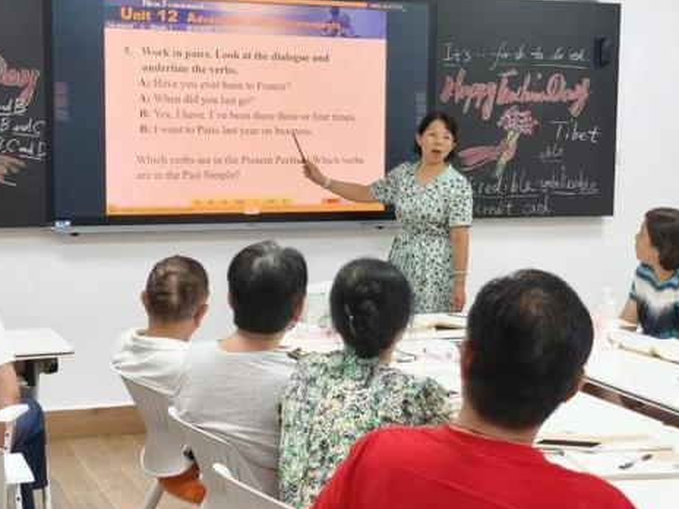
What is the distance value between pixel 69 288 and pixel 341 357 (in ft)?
10.7

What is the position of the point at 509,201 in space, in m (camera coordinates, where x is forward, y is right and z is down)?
(6.01, 0.92, -0.29)

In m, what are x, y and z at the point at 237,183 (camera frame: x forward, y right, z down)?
(5.47, -0.49, -0.34)

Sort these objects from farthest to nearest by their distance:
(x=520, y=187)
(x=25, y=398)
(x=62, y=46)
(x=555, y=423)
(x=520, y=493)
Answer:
(x=520, y=187)
(x=62, y=46)
(x=25, y=398)
(x=555, y=423)
(x=520, y=493)

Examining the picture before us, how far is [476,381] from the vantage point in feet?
5.20

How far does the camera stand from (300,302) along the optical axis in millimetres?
2749

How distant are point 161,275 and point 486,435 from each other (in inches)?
70.8

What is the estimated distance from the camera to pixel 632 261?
251 inches

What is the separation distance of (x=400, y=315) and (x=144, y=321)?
3272 mm

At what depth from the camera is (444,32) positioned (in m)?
5.77

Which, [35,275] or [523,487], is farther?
[35,275]

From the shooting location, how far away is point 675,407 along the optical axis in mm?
3089

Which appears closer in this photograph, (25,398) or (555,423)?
(555,423)

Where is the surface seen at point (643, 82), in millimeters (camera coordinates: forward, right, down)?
(6296, 1716, -972)

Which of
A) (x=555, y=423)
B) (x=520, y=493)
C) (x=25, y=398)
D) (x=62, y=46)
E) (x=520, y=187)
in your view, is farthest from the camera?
(x=520, y=187)

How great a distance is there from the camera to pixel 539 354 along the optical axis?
1.56m

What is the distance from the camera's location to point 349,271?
2.39 meters

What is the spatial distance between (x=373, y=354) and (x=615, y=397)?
1.73 meters

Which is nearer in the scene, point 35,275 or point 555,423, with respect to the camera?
point 555,423

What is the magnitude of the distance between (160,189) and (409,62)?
1424mm

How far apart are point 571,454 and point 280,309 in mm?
760

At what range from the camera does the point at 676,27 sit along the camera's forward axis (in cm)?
633

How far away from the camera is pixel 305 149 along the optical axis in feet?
18.3
